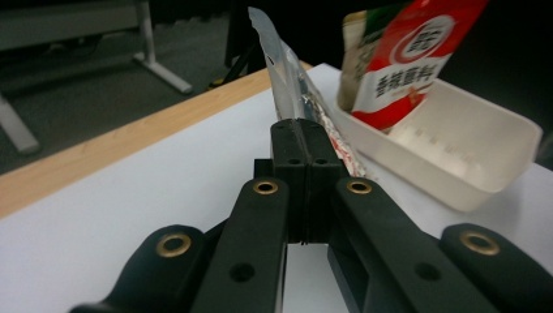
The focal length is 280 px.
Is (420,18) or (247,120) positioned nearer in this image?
(420,18)

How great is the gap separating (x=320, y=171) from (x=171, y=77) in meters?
1.756

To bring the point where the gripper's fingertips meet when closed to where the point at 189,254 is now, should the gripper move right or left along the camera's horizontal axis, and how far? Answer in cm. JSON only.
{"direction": "left", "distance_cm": 2.2}

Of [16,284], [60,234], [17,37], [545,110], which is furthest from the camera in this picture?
[17,37]

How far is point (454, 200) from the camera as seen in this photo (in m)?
0.345

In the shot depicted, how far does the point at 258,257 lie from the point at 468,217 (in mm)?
391

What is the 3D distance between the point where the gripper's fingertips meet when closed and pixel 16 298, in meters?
0.251

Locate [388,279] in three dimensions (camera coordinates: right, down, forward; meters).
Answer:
(0.020, 0.022, 0.051)

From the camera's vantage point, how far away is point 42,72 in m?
1.526

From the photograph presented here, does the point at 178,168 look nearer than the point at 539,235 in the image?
Yes

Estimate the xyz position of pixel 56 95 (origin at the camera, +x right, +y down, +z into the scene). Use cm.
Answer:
(-110.2, -30.7, 140.6)

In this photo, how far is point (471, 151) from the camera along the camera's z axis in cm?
42.3

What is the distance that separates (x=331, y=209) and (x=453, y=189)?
31.8 centimetres

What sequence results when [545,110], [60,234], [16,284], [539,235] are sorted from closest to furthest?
[16,284], [60,234], [539,235], [545,110]

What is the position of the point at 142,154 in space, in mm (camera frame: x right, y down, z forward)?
(-160, -3, 337)

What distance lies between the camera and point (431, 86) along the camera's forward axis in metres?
0.417

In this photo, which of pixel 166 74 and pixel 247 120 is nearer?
pixel 247 120

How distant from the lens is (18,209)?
0.266m

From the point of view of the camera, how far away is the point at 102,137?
0.372 meters

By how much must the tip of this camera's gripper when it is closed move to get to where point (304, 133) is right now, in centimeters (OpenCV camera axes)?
(0.6, -0.4, 0.0)

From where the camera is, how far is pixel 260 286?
48 mm

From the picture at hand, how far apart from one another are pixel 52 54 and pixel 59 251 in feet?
6.428

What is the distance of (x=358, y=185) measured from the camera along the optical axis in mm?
80

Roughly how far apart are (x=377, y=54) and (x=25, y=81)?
1819 mm

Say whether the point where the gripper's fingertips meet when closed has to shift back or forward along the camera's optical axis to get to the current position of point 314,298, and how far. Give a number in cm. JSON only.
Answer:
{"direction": "forward", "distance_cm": 14.1}

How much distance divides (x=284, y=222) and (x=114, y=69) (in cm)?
194.3

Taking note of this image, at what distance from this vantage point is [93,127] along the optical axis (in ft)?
4.249
